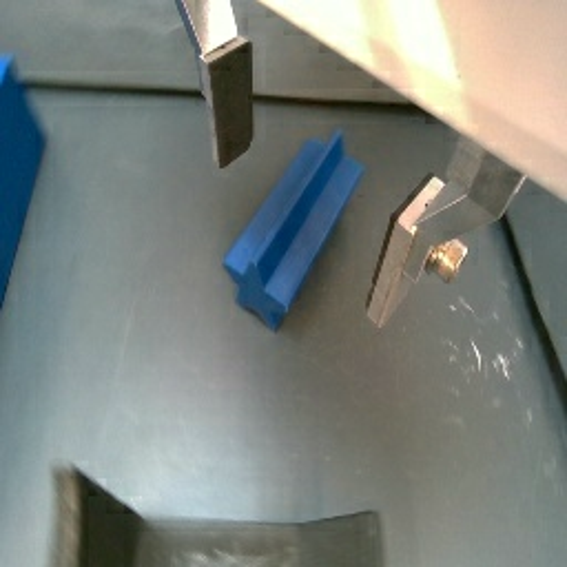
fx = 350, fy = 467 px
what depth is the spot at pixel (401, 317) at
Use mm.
It's about 214 millimeters away.
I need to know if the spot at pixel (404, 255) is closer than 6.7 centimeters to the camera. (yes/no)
No.
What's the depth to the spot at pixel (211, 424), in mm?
Close to 182 millimeters.
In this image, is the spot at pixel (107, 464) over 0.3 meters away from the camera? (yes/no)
No.
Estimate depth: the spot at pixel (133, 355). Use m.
Roughly 0.198 meters from the viewpoint.
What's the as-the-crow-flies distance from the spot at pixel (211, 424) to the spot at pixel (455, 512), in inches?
Around 4.9 inches, point to point.
